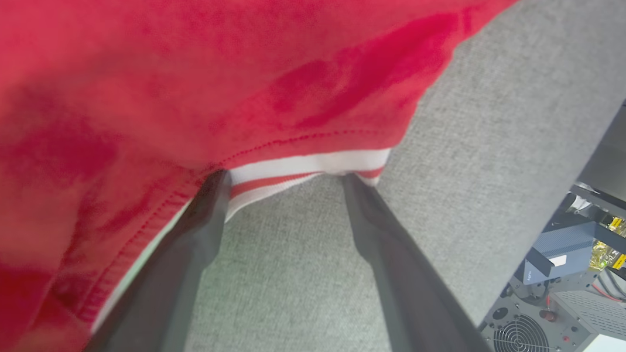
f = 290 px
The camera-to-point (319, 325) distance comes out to 0.106 m.
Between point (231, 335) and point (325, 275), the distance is 0.038 m.
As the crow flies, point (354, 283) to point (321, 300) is 0.013 m.
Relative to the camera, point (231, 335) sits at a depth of 0.099 m.
